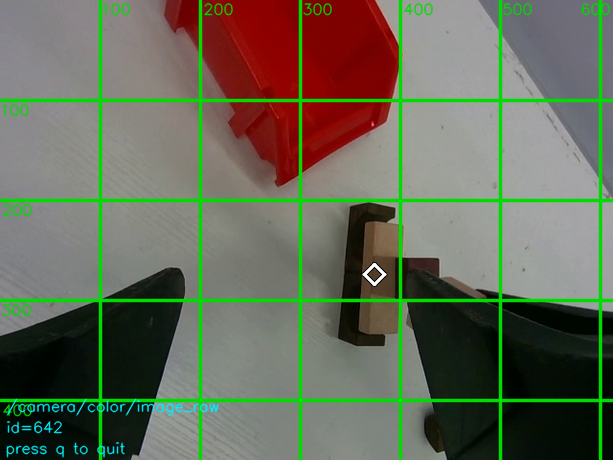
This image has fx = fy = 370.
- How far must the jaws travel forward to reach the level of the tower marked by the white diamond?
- 9.4 centimeters
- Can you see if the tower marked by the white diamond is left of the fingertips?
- no
